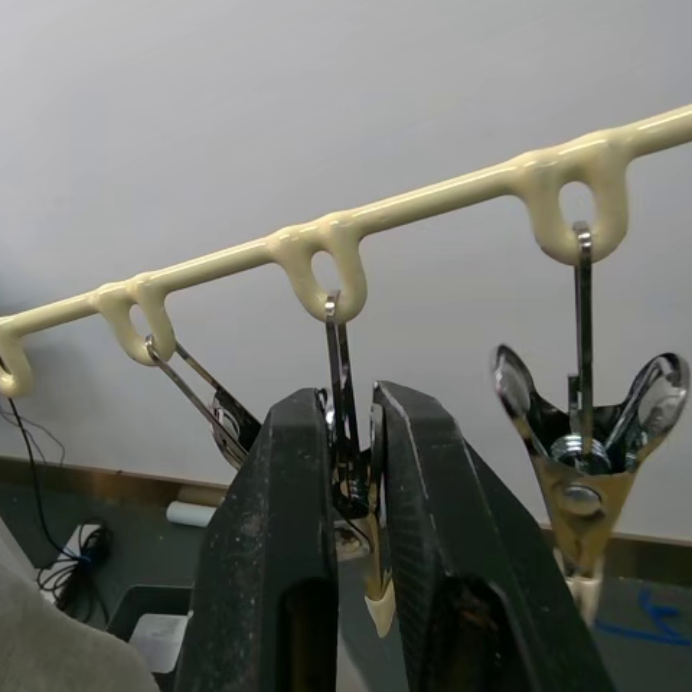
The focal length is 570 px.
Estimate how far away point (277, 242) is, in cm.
11.0
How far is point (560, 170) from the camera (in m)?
0.098
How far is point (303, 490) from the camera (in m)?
0.069
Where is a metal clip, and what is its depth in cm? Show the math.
Pixel: (588, 450)
Endpoints: (494, 382), (652, 450)
Span in pixels = √((652 − 494)² + (450 − 382)²) = 172 px
Physical span ≈ 3.5 cm
Distance = focal length × physical span / span in pixels = 570 × 3.5 / 172 = 11.6 cm
